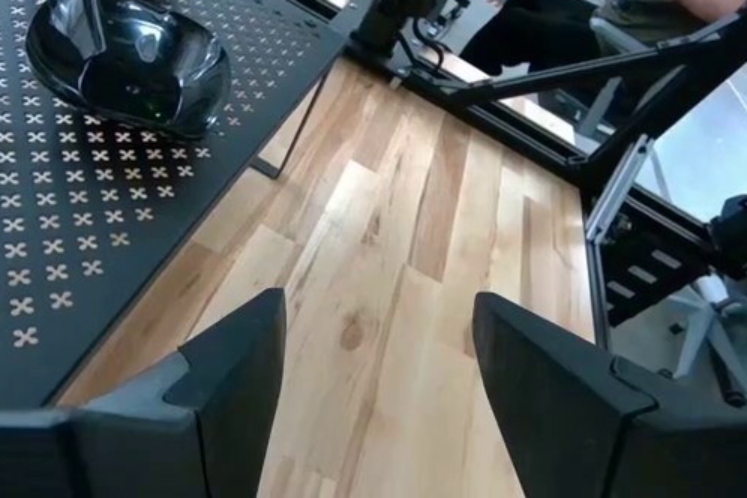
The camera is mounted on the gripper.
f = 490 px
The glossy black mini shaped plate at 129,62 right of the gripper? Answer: no
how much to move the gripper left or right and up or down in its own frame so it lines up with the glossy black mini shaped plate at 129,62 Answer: left: 10.8 centimeters, then up: 5.3 centimeters
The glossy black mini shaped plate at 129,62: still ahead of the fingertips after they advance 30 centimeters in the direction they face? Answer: no
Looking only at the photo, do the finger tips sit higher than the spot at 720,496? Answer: yes
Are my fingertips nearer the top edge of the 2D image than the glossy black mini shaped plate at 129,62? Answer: no
